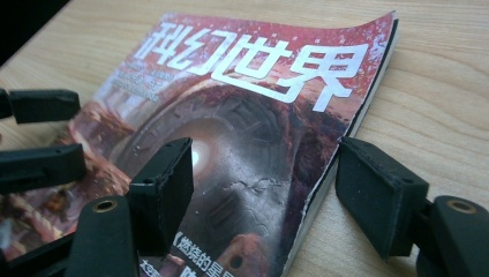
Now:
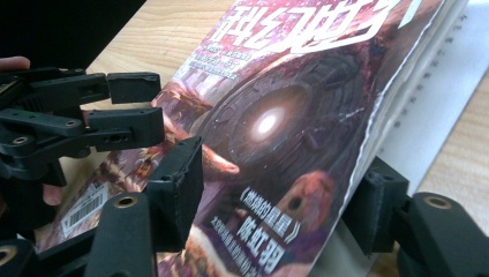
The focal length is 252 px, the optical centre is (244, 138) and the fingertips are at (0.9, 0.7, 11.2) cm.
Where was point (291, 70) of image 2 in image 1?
[212, 99]
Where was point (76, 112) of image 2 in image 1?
out of view
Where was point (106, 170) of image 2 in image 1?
[9, 203]
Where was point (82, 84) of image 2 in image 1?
out of view
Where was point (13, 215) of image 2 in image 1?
out of view
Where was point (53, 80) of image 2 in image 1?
out of view
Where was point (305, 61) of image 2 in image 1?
[226, 94]
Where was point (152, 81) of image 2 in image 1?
[69, 101]
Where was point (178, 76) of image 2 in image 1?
[99, 95]
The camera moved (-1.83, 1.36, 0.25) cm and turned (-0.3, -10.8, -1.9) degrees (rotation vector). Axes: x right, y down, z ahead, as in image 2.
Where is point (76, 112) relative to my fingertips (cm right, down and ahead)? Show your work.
Same point in image 1: out of view, so can't triangulate
Depth ≈ 19.8 cm
Right of the camera = (x - centre x) · depth / focal length = (76 - 244) · 19.8 / 252 = -13.2 cm
Down from the camera = (y - centre y) · depth / focal length = (112 - 138) · 19.8 / 252 = -2.0 cm
Offset = (right, down, depth) - fingertips = (-13.2, -2.0, 19.8) - (0.9, 0.7, 11.2) = (-14.1, -2.7, 8.6) cm
Between the fingers? no
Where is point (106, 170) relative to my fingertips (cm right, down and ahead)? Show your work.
Same point in image 1: (9, 203)
Lens distortion: small
Without the rotation = (9, 203) rotated by (0.3, 10.8, 1.9) degrees = (84, 187)
Disparity in x = 84 - 106 = -22 px
Pixels from centre = 84 - 244 = -160 px
Depth = (focal length · move right - pixels from centre · move ahead) / disparity = (252 · (-1.83) - (-160) · 0.25) / (-22) = (-461.16 - (-40)) / (-22) = -421.16 / (-22) = 19.1 cm
Right of the camera = (x - centre x) · depth / focal length = (106 - 244) · 19.1 / 252 = -10.5 cm
Down from the camera = (y - centre y) · depth / focal length = (170 - 138) · 19.1 / 252 = 2.4 cm
Offset = (right, down, depth) - fingertips = (-10.5, 2.4, 19.1) - (0.9, 0.7, 11.2) = (-11.4, 1.7, 7.9) cm
Between the fingers? no
